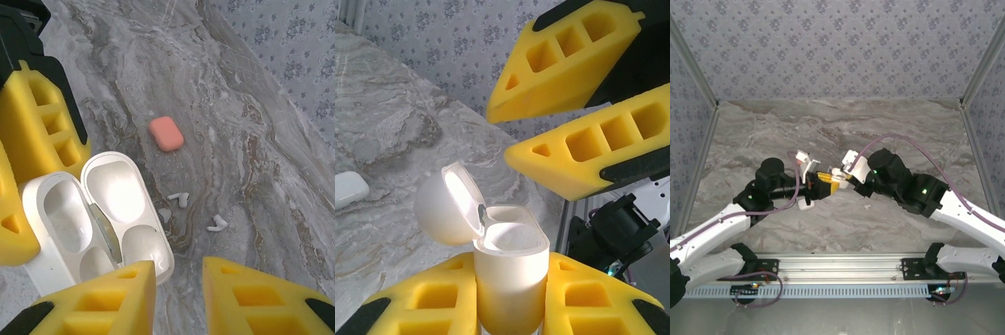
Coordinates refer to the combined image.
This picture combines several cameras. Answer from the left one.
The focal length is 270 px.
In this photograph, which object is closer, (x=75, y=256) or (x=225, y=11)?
(x=75, y=256)

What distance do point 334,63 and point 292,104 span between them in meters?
0.111

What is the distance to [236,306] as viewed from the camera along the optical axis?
0.060 m

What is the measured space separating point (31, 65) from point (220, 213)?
35.8cm

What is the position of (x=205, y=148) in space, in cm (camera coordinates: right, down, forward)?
(6.6, -3.2, 46.9)

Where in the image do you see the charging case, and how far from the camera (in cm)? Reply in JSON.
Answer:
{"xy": [63, 209], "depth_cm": 9.6}

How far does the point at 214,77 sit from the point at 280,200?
0.280 m

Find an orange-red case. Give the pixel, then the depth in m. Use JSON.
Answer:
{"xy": [166, 133], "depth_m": 0.433}

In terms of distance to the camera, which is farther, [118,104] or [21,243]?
[118,104]

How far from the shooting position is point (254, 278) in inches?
2.88

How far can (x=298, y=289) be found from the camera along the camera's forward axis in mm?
66

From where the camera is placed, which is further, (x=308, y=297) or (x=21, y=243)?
(x=21, y=243)

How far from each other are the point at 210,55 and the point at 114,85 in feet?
0.805

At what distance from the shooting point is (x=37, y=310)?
61 mm

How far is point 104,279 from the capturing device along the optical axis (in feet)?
0.250

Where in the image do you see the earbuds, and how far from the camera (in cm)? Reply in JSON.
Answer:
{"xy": [180, 199], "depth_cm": 39.9}

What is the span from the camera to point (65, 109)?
115 mm

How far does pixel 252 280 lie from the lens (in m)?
0.072

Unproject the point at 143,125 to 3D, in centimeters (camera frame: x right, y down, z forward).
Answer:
(-3.8, -6.8, 45.2)

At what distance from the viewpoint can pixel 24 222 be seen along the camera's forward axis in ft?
0.289
